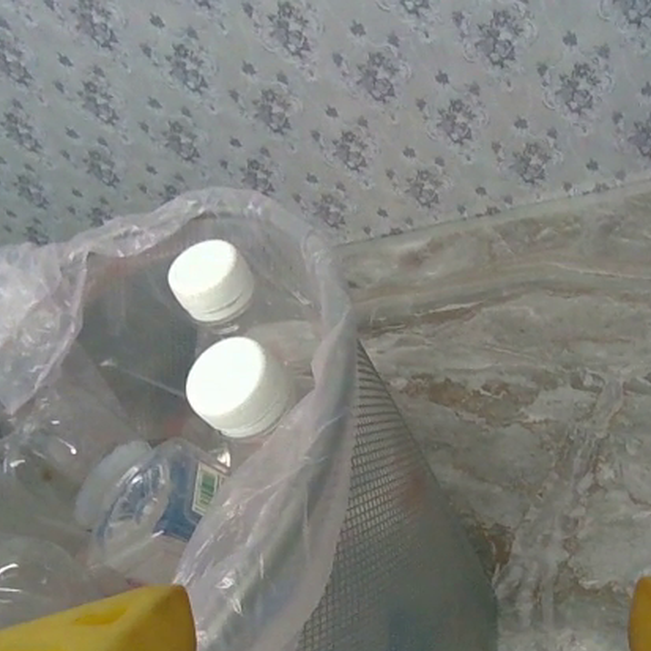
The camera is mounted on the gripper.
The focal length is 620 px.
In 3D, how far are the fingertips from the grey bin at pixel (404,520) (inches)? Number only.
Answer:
6.4
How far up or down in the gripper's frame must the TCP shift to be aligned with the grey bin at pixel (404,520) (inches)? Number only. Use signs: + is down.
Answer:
3.5
